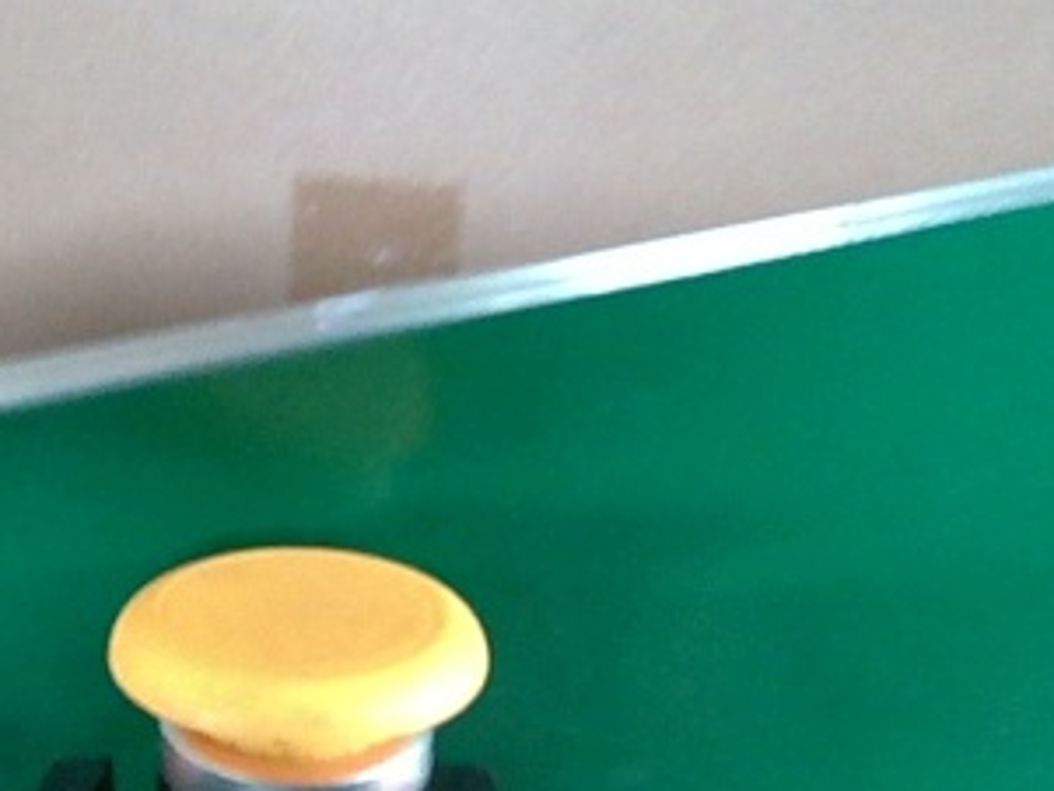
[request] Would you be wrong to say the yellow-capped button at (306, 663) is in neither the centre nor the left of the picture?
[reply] yes
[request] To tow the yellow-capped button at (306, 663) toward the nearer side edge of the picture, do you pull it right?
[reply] no
